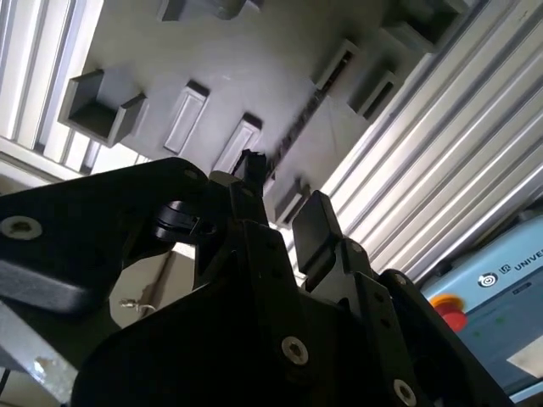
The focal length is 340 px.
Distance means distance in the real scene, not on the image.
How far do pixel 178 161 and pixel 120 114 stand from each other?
142 mm

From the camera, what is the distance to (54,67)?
250mm

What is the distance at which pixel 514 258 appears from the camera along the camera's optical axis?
29.8 centimetres

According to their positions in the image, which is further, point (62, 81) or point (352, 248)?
point (62, 81)

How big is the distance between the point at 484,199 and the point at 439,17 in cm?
17.3

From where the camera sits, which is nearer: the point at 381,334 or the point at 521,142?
the point at 381,334

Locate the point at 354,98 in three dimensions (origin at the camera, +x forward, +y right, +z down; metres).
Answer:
(0.254, 0.064, -0.079)

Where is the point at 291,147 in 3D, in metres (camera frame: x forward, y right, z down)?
(0.273, 0.017, -0.045)

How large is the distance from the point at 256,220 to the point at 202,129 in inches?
7.02

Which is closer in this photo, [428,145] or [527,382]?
[428,145]

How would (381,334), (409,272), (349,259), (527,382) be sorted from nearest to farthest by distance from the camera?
(381,334) → (349,259) → (409,272) → (527,382)

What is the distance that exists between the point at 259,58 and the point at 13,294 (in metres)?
0.220

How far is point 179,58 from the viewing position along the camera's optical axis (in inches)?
9.45

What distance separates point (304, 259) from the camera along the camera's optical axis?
13.0 centimetres

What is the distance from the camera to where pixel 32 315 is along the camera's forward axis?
0.061 meters

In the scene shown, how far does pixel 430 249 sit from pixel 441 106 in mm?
144

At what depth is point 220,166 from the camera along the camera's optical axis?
276 millimetres

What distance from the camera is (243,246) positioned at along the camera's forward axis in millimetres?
86

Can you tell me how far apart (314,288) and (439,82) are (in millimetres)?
216

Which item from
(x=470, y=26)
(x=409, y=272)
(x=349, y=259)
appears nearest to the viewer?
(x=349, y=259)

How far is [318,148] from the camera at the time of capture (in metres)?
0.274

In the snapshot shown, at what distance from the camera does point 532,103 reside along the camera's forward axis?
0.861ft

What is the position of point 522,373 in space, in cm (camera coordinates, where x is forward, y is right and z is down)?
(38.2, 28.9, 19.6)
